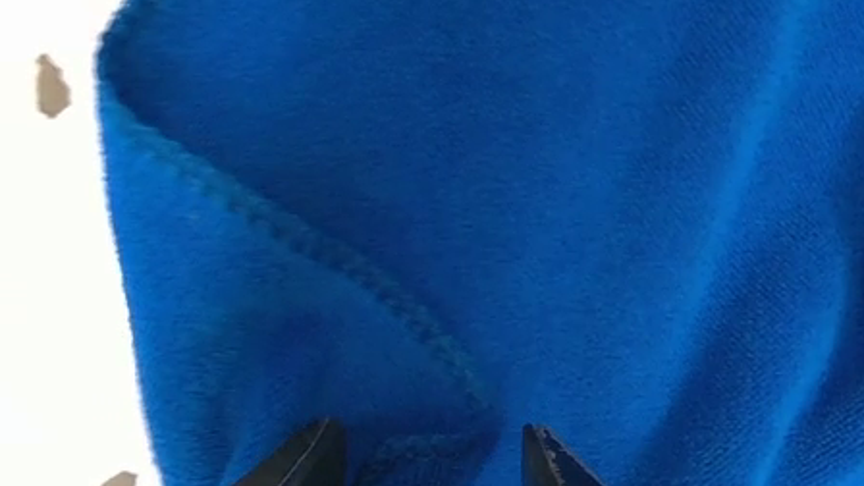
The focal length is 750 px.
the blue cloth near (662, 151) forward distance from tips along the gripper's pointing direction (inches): 1.7
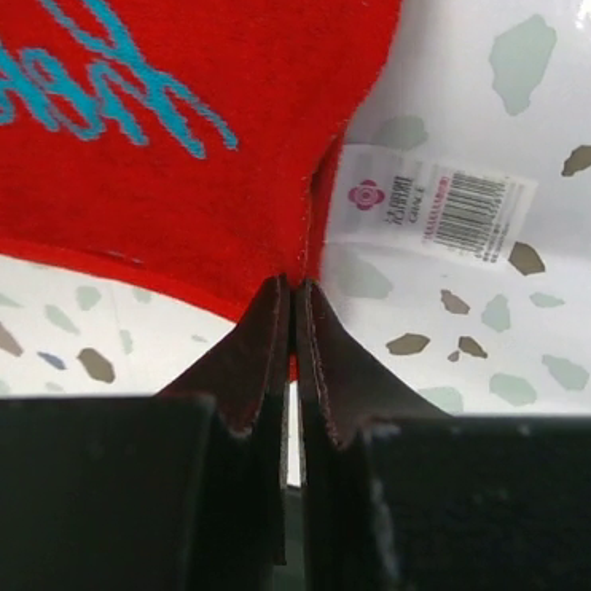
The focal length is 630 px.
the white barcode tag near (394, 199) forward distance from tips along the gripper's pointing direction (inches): 1.1
